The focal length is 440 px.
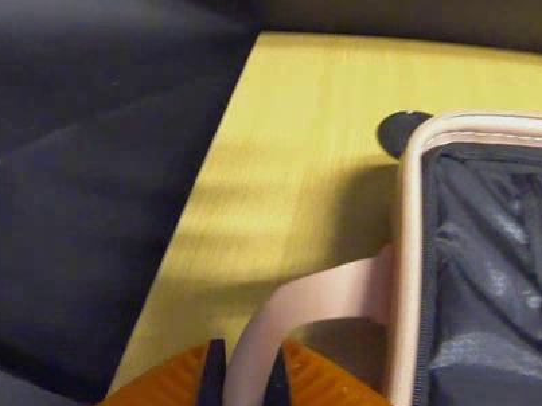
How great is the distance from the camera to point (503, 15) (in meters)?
0.267

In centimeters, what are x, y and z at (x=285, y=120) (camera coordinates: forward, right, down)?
(29.0, 1.0, -6.3)

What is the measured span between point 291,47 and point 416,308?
0.833ft

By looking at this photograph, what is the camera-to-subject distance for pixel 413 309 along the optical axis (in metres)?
0.148

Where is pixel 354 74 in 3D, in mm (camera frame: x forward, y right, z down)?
(305, 62, -106)

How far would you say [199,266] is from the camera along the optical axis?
24.5 centimetres

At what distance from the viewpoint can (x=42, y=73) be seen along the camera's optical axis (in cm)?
32.0

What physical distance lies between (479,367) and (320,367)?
0.076 meters

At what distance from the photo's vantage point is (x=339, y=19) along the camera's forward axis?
30.4cm

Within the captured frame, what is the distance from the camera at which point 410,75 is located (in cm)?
30.2

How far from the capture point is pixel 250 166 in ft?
0.903

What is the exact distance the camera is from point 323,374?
121mm

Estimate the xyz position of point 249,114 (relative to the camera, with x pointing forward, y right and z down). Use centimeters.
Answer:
(29.5, -1.5, -6.9)

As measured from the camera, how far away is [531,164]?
19.2cm
